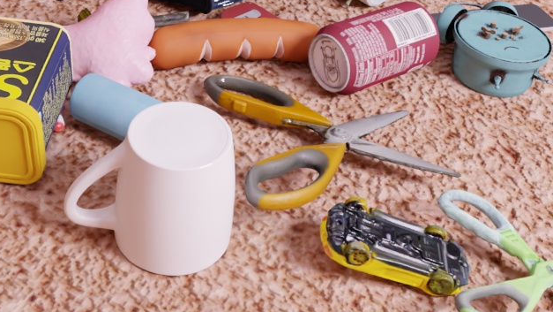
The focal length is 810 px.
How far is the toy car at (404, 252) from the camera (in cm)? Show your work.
Edges: (321, 221), (468, 276)
Physical span across the view: about 10.6 cm
Apparent span = sqrt((468 - 321)^2 + (276 - 221)^2) = 157 px
Distance = focal length * physical span / apparent span = 810 * 10.6 / 157 = 54.7 cm
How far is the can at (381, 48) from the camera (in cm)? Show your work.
Edges: (310, 69), (436, 27)
Physical span across the view: about 11.9 cm
Apparent span = sqrt((436 - 310)^2 + (69 - 27)^2) = 133 px
Distance = focal length * physical span / apparent span = 810 * 11.9 / 133 = 72.5 cm
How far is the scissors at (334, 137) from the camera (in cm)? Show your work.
Edges: (204, 82), (458, 174)
Physical span across the view: about 20.9 cm
Apparent span = sqrt((458 - 204)^2 + (174 - 82)^2) = 270 px
Distance = focal length * physical span / apparent span = 810 * 20.9 / 270 = 62.7 cm
